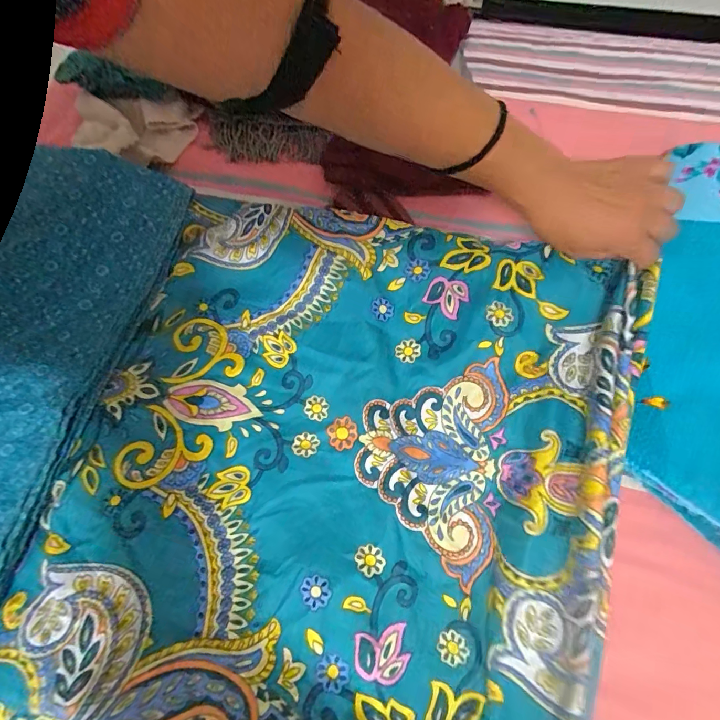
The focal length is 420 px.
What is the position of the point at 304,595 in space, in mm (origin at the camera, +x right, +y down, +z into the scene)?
(-46, 195, 347)

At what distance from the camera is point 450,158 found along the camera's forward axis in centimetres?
29.8

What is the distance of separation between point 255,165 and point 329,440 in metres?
0.399

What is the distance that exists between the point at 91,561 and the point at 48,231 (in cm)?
35.8

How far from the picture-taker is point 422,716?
1.061 feet

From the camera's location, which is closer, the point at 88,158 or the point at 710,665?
the point at 710,665

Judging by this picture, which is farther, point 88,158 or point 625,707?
point 88,158

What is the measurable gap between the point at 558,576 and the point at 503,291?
248mm

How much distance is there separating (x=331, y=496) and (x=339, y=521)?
0.076 ft

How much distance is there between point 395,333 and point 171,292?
0.861ft

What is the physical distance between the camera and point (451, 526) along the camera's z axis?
1.211ft

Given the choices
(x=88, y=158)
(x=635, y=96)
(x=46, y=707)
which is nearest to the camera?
(x=46, y=707)

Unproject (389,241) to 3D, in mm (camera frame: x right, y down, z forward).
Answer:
(31, -127, 452)

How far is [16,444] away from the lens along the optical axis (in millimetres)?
412

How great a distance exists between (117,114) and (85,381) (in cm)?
37.3

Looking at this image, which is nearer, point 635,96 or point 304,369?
point 304,369

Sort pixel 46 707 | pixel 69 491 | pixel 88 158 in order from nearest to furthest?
pixel 46 707
pixel 69 491
pixel 88 158

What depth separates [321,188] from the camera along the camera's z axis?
0.547 m

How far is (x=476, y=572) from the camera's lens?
1.172ft

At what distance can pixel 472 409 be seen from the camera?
0.385 m

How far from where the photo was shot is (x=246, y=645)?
0.338 meters

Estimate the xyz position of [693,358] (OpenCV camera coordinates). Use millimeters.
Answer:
(324, -1, 408)

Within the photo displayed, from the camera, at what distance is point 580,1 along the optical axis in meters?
1.216
